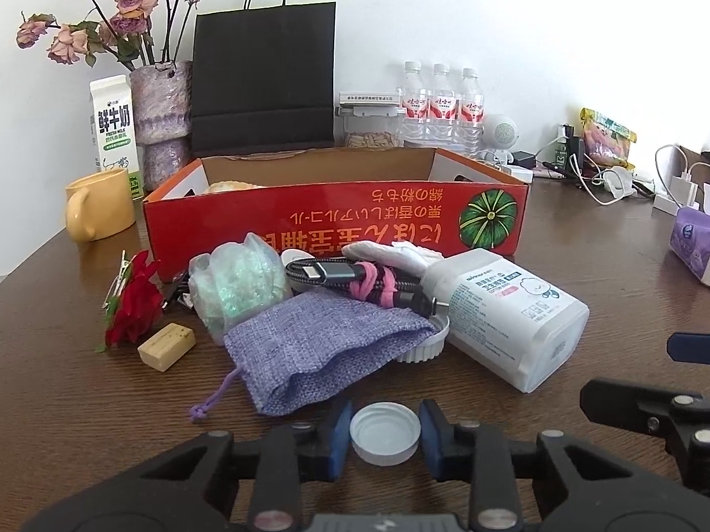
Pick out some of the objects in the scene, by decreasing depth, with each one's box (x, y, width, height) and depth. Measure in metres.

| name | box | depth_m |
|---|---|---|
| clear water bottle | [457, 68, 27, 87] | 0.703 |
| clear water bottle | [427, 63, 31, 79] | 0.683 |
| clear water bottle | [401, 61, 27, 80] | 0.675 |
| black paper bag | [191, 3, 144, 154] | 0.539 |
| yellow mug | [66, 168, 69, 75] | 0.363 |
| red cardboard box | [144, 148, 384, 134] | 0.278 |
| black cable | [285, 258, 134, 36] | 0.226 |
| red fabric rose | [105, 250, 58, 97] | 0.194 |
| small wooden block | [138, 323, 57, 49] | 0.193 |
| crumpled plastic bag | [189, 232, 102, 114] | 0.191 |
| white plastic bottle | [421, 248, 169, 145] | 0.180 |
| purple drawstring pouch | [190, 289, 246, 131] | 0.169 |

